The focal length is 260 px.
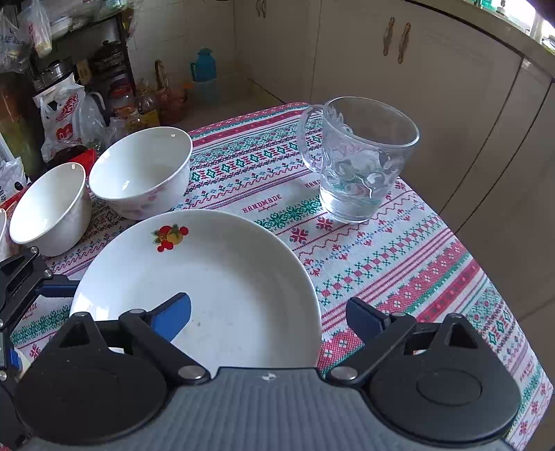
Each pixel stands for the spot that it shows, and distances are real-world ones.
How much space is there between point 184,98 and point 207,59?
0.909 ft

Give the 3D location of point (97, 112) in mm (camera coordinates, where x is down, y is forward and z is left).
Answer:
(-588, 898, 799)

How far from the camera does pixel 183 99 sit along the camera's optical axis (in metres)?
1.268

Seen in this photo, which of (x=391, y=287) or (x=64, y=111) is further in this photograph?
(x=64, y=111)

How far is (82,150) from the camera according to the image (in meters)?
0.793

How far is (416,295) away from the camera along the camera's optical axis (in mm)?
194

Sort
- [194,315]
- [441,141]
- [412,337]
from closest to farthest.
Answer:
[412,337]
[194,315]
[441,141]

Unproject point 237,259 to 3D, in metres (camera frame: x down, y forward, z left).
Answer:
(0.016, 0.199, 0.025)

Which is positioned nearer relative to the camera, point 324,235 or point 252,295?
point 252,295

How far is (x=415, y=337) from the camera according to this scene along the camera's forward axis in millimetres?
75

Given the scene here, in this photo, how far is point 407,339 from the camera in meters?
0.073

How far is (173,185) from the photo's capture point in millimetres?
209

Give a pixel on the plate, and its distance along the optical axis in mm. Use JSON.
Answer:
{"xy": [222, 278], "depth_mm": 201}

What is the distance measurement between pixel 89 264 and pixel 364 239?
0.265 metres

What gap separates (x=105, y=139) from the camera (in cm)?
94.2

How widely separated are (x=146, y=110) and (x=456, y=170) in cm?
127.2

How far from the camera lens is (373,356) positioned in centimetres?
6.2

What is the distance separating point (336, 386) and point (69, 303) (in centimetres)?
24.3
